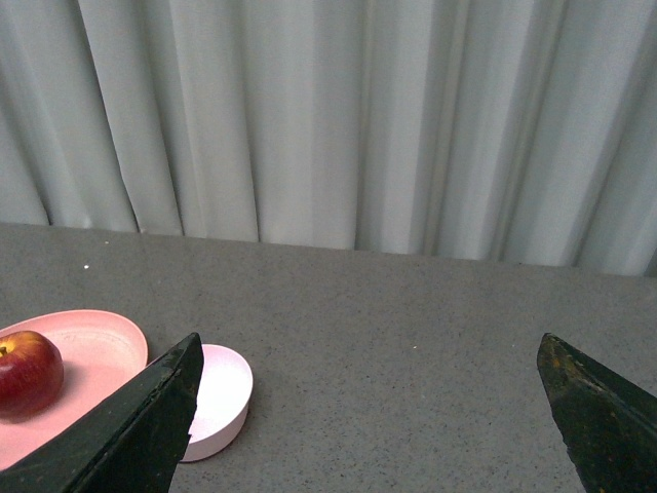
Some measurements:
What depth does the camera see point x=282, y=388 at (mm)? around 451 mm
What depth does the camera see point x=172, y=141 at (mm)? around 670 mm
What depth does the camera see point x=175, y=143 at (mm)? around 670 mm
